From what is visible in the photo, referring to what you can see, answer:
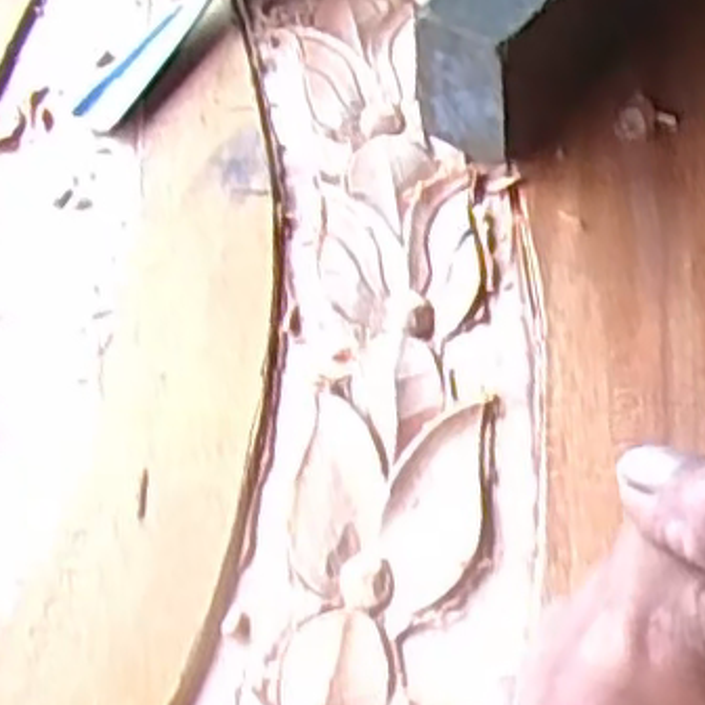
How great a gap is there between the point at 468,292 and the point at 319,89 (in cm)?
11.9

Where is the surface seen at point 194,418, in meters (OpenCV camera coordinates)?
(-0.051, 0.021, 0.382)

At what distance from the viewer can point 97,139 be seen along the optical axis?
461mm

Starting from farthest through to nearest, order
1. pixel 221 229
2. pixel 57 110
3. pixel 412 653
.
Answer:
pixel 57 110
pixel 221 229
pixel 412 653

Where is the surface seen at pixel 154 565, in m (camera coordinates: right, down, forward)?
(-0.058, 0.062, 0.354)

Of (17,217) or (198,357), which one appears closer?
(198,357)

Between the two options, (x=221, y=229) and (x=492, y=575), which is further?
(x=221, y=229)

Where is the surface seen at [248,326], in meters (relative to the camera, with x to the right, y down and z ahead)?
(-0.035, -0.009, 0.402)

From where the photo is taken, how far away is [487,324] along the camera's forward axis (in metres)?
0.397

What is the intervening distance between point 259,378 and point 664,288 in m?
0.139

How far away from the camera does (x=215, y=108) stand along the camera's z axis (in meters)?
0.459

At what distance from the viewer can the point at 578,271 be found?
40.4cm

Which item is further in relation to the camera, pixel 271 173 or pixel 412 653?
pixel 271 173

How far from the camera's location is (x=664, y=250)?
40.3 cm

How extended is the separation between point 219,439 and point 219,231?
9.0 cm

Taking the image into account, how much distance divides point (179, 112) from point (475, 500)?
0.203m

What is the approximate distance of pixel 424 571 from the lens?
0.347m

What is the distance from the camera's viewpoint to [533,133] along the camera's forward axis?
1.421ft

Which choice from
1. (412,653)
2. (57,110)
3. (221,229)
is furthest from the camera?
(57,110)

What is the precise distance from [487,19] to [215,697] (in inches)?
9.10

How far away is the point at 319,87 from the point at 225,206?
0.071 m

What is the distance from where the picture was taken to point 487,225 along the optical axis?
0.420m

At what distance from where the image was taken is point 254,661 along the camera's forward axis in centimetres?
33.8
